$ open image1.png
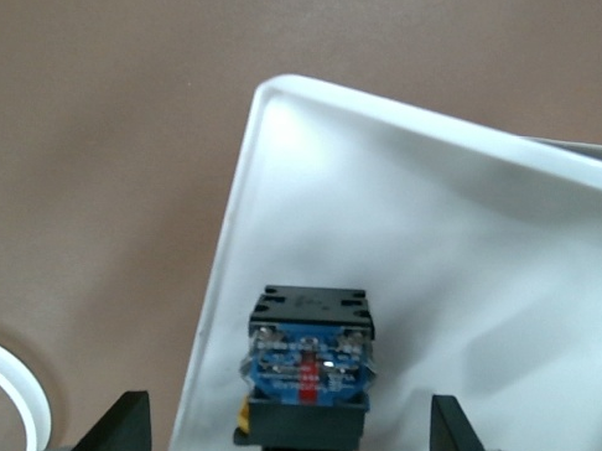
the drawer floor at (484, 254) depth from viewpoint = 0.156 m.
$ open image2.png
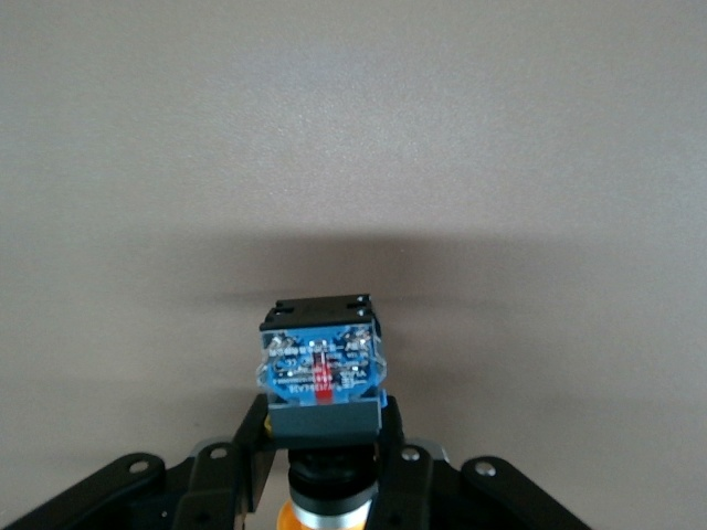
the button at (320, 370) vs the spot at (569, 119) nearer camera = The button at (320, 370).
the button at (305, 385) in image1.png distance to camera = 0.133 m.
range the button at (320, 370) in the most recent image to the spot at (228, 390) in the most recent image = 0.072 m.
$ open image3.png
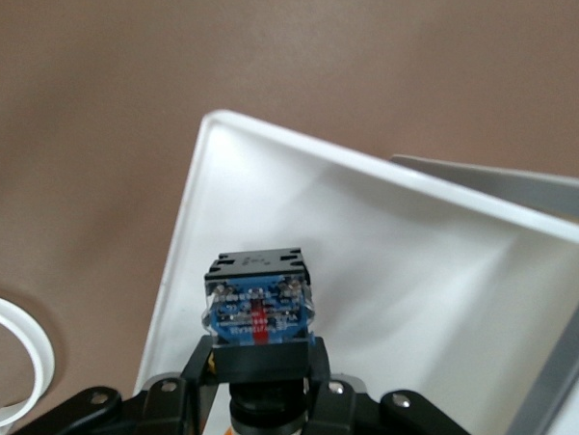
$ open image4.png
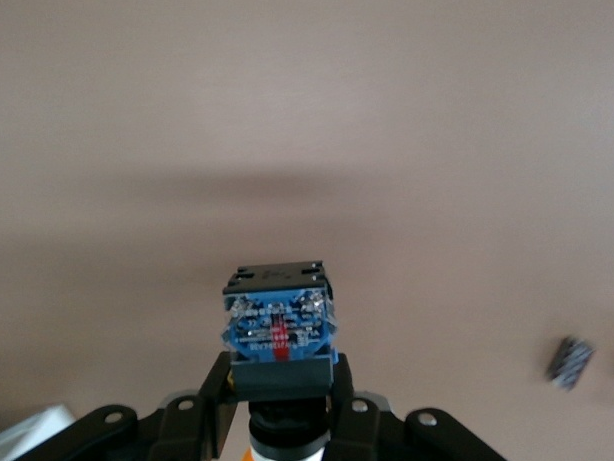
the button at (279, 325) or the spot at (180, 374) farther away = The spot at (180, 374).
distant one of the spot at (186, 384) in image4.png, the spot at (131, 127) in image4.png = The spot at (186, 384) in image4.png.
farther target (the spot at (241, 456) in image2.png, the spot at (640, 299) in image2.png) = The spot at (640, 299) in image2.png.
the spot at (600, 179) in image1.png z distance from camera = 0.122 m.
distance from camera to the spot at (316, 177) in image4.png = 0.420 m.
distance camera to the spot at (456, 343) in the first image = 0.165 m.
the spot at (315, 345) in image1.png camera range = 0.134 m.
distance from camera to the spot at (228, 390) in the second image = 0.178 m.
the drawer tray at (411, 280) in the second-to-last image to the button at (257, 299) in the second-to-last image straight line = 0.092 m.
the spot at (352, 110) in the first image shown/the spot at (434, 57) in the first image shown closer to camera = The spot at (352, 110) in the first image shown.
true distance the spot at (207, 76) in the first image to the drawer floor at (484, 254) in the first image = 0.258 m.
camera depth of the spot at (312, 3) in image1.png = 0.329 m.
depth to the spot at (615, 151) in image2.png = 0.160 m.
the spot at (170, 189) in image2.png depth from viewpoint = 0.166 m.
